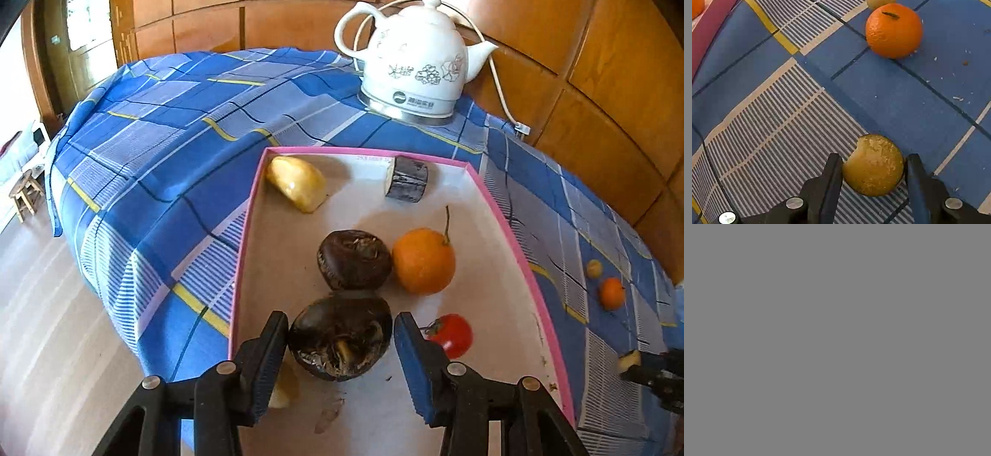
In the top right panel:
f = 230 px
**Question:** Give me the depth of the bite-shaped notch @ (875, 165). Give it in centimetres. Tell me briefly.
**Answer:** The depth of the bite-shaped notch @ (875, 165) is 11.0 cm.

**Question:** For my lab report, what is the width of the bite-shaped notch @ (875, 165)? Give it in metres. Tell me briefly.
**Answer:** A gripper closing on the bite-shaped notch @ (875, 165) needs an opening of about 0.029 m.

